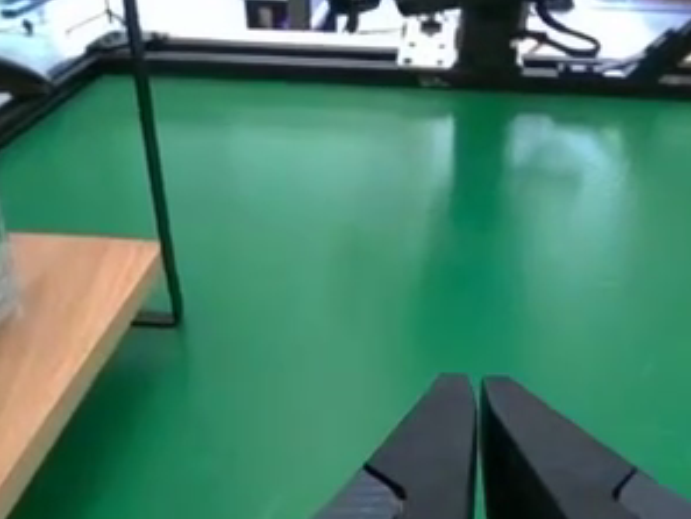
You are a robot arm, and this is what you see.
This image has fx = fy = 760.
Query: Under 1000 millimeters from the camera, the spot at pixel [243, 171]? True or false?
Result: true
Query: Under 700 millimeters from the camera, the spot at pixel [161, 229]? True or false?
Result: true
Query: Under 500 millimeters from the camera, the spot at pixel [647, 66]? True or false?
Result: false
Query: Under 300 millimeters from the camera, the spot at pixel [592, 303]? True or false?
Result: false
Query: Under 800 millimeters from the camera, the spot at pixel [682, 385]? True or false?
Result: true
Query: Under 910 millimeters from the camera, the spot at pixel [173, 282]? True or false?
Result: true
